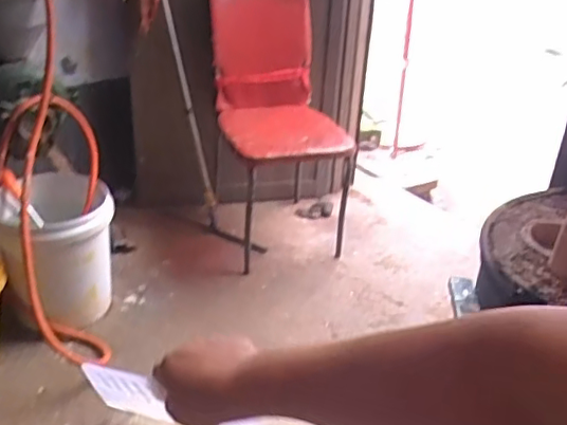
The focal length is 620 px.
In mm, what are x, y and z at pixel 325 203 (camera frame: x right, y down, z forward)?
(174, -38, 2578)

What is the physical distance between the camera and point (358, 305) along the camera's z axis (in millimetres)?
2054

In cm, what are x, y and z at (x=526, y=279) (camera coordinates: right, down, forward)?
(38.3, 10.6, 96.5)

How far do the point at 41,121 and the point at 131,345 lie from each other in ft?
2.344

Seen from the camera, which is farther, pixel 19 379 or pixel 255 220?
pixel 255 220

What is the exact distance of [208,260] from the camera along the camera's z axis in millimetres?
2183

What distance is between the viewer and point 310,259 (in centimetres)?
225.1

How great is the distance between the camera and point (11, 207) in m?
1.807

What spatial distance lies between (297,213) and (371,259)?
430 mm

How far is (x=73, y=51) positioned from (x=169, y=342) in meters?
1.054

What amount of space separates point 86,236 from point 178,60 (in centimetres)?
83.6

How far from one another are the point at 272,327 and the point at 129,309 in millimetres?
456

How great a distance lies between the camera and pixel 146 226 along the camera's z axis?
88.50 inches

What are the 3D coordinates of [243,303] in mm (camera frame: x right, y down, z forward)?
(-128, 297, 2037)

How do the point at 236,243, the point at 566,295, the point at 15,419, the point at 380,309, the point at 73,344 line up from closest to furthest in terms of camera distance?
the point at 566,295
the point at 15,419
the point at 73,344
the point at 380,309
the point at 236,243

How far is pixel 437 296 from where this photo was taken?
2045mm

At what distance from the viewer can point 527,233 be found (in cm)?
113.1

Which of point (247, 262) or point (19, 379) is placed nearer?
point (19, 379)

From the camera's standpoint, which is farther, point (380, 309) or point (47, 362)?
point (380, 309)

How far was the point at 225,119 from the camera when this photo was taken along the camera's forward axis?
2182mm

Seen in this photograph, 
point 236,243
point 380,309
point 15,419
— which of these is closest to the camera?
point 15,419

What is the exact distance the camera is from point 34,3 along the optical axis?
1.630m

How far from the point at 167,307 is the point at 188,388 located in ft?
5.116
